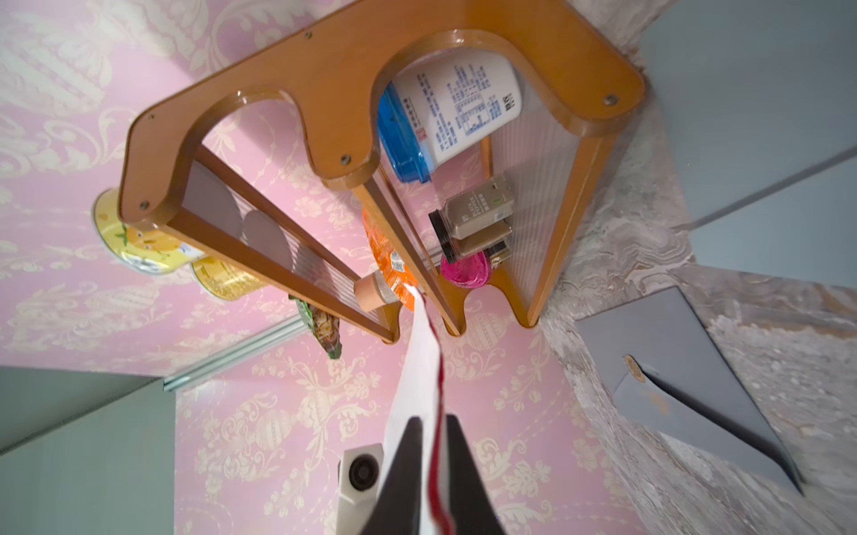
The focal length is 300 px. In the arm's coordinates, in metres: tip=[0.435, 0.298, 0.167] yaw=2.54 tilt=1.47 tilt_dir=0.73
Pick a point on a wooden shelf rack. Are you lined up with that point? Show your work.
Wooden shelf rack: at (536, 40)
Where the gripper would land if it went straight down: right of the image
Offset right in the image: about -0.115 m
Offset up in the image: about -0.110 m
Image right, in the arm's axes = (cos(yaw), sin(yaw)) = (cos(2.54), sin(2.54)) = (-0.824, 0.566)
Image up, in the arm's axes = (-sin(yaw), cos(yaw)) = (-0.566, -0.824)
Move = offset right * image right + offset up * image up = -0.115 * (-0.824, 0.566) + (-0.110) * (-0.566, -0.824) = (0.157, 0.026) m
New position = tip + move = (0.435, 0.298) + (0.157, 0.026) = (0.592, 0.324) m
Distance to move = sqrt(0.157^2 + 0.026^2) = 0.159 m
Lined up (within 0.02 m)? 0.159 >= 0.02, so no
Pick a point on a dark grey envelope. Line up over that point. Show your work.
Dark grey envelope: at (672, 366)
Where the gripper would land if it went straight down: right of the image
Offset right in the image: about 0.111 m (as if seen from straight overhead; perspective puts the point's pixel left of the landing spot)
Offset up in the image: about -0.119 m
Image right, in the arm's axes = (cos(yaw), sin(yaw)) = (cos(2.54), sin(2.54)) = (-0.824, 0.566)
Image up, in the arm's axes = (-sin(yaw), cos(yaw)) = (-0.566, -0.824)
Move = offset right * image right + offset up * image up = 0.111 * (-0.824, 0.566) + (-0.119) * (-0.566, -0.824) = (-0.024, 0.161) m
New position = tip + move = (0.435, 0.298) + (-0.024, 0.161) = (0.411, 0.459) m
Distance to move = sqrt((-0.024)^2 + 0.161^2) = 0.163 m
Lined up before moving (within 0.02 m)? 0.163 >= 0.02, so no
